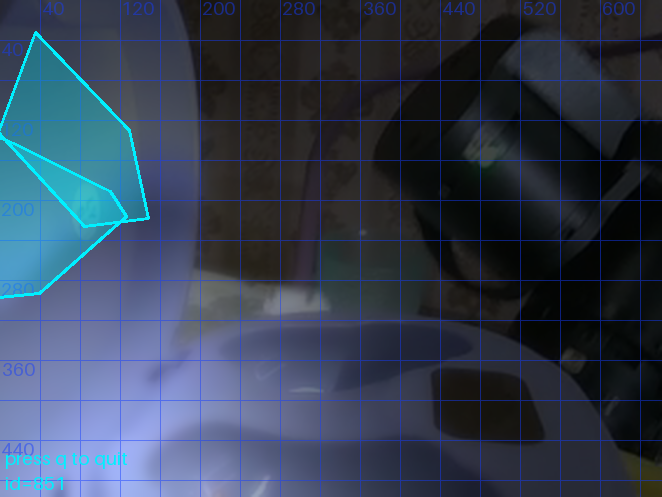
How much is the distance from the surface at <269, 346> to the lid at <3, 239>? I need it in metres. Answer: I get 0.028 m.
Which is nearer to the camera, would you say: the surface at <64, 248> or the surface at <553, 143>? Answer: The surface at <64, 248>.
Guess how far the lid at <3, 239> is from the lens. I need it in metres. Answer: Looks like 0.076 m.
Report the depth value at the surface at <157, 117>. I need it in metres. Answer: 0.097 m, roughly.
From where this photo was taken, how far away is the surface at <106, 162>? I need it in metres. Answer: Roughly 0.091 m from the viewpoint.
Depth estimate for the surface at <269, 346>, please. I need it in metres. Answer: Approximately 0.091 m.
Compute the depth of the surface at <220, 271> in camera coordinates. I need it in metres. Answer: Looks like 0.890 m.
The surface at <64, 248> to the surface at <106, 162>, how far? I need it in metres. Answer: roughly 0.011 m
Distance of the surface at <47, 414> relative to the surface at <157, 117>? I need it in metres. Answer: Just about 0.033 m.
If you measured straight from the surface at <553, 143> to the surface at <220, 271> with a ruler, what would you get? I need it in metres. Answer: Approximately 0.647 m.
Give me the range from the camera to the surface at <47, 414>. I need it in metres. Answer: It's roughly 0.080 m from the lens.
